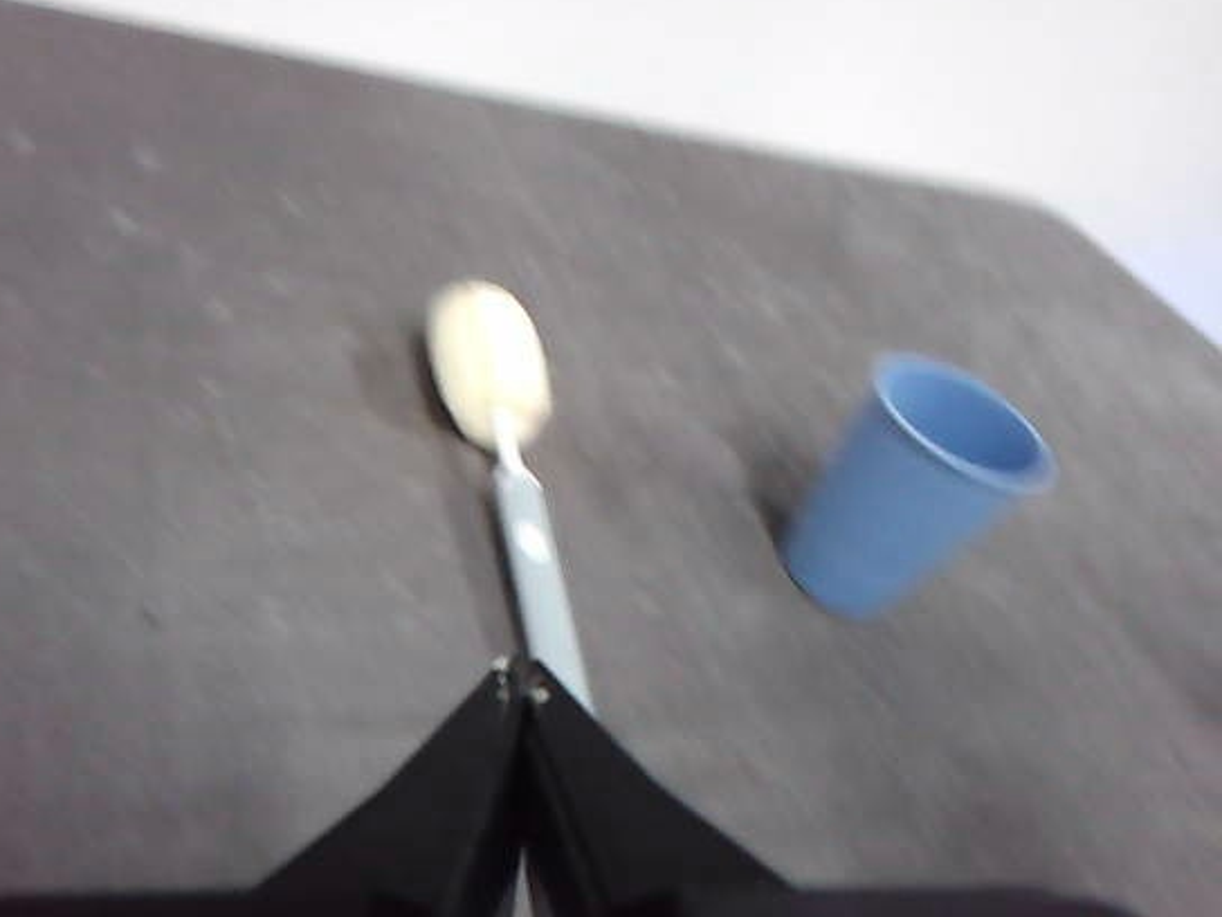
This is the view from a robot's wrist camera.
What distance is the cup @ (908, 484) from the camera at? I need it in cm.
I'd say 43.3 cm.

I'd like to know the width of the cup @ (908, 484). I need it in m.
Roughly 0.071 m.

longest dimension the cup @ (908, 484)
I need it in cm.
I'd put the cup @ (908, 484) at 12.4 cm.

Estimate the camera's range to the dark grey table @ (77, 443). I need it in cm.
The camera is 40.6 cm from the dark grey table @ (77, 443).

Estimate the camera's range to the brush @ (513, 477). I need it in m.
That's 0.453 m.

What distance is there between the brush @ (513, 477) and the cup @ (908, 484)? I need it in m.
~0.169 m

